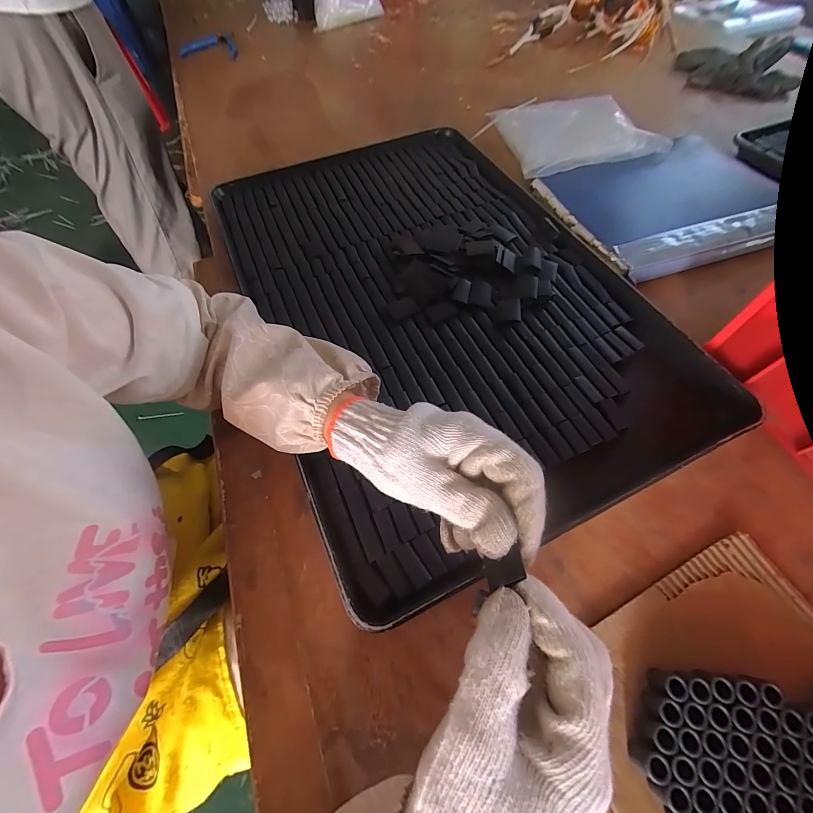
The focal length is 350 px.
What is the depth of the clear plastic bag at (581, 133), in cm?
54.7
